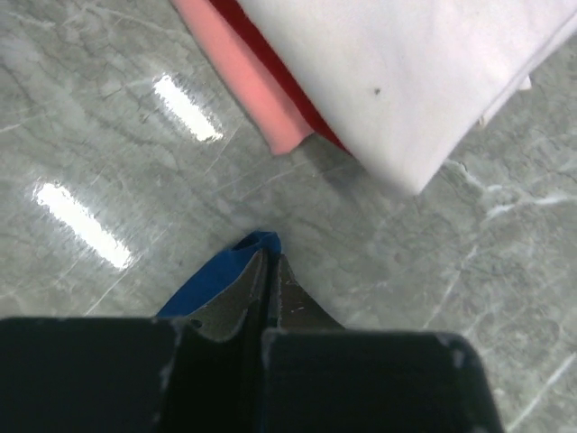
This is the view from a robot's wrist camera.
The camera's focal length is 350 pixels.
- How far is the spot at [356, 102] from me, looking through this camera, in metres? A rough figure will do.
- 0.12 m from the camera.
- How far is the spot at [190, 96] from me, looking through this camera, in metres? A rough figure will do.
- 0.18 m from the camera.
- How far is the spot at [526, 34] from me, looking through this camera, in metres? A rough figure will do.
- 0.14 m from the camera.
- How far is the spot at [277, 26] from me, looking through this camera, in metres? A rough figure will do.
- 0.12 m from the camera.
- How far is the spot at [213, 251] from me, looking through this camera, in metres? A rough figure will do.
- 0.20 m from the camera.
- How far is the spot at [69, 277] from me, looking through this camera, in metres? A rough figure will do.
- 0.19 m from the camera.
